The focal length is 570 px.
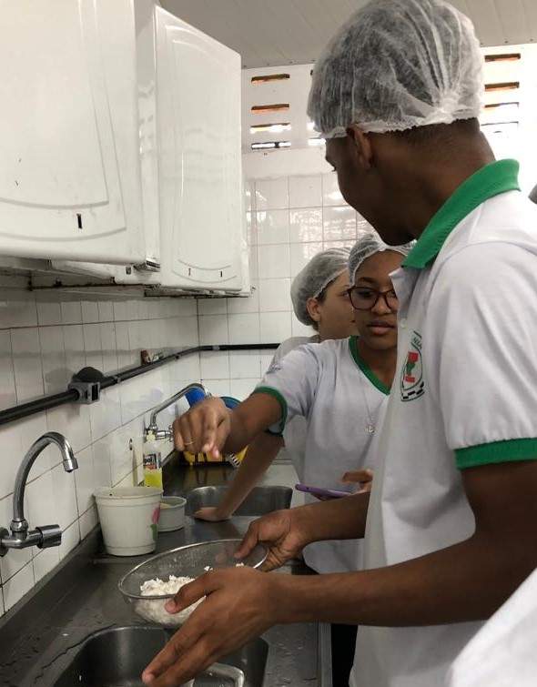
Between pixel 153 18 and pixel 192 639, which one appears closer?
pixel 192 639

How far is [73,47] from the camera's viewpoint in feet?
2.39

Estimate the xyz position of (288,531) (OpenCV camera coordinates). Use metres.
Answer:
(0.04, 0.36, 1.09)

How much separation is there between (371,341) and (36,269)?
897 mm

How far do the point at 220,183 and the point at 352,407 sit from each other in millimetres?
770

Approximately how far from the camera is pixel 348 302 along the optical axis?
2049 millimetres

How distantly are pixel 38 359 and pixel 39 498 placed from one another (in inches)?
13.1

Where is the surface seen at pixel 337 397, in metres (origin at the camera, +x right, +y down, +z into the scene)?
(0.18, 0.14, 1.47)

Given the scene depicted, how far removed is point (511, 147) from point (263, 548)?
270cm

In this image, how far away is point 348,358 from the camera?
1539 mm

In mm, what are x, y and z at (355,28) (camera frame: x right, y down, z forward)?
(126, -458, 832)

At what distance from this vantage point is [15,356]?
4.27 ft

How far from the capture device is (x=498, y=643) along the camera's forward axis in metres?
0.31

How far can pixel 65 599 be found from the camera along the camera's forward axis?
1.42 m

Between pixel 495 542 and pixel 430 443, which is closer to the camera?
pixel 495 542

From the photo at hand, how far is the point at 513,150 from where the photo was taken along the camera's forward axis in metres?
3.01

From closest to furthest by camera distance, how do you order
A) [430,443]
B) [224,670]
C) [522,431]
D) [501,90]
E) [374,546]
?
1. [522,431]
2. [430,443]
3. [374,546]
4. [224,670]
5. [501,90]

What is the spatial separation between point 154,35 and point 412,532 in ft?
4.00

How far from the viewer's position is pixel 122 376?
6.24ft

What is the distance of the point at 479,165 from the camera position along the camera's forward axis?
0.73m

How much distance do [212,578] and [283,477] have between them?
74.8 inches

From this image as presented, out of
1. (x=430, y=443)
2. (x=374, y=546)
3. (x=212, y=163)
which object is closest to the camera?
(x=430, y=443)

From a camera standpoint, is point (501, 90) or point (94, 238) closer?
point (94, 238)
